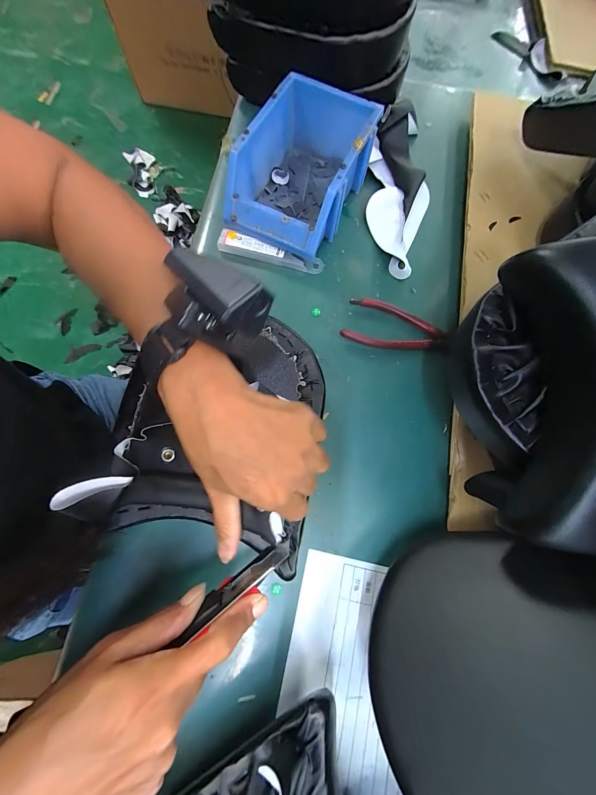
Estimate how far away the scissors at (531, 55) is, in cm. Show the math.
Edge pixels: (498, 31), (558, 83)
Physical size across the line of sight ≈ 13.1 cm
Apparent size = √((558 − 498)² + (83 − 31)²) = 79 px
Focal length ≈ 290 px
Distance from the camera = focal length × physical size ÷ apparent size = 290 × 13.1 ÷ 79 = 48.1 cm
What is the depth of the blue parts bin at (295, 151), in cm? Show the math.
Edge pixels: (330, 87), (264, 242)
Physical size across the line of sight ≈ 20.1 cm
Apparent size = √((330 − 264)² + (242 − 87)²) = 168 px
Distance from the camera = focal length × physical size ÷ apparent size = 290 × 20.1 ÷ 168 = 34.7 cm
